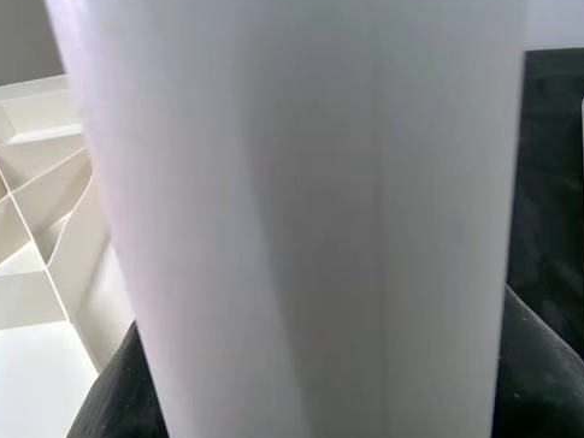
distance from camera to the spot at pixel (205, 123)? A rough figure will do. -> 2 inches.
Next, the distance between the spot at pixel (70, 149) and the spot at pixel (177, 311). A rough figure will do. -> 13 inches.
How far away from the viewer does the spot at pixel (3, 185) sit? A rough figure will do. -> 13 inches.
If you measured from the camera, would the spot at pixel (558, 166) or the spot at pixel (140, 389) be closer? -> The spot at pixel (140, 389).
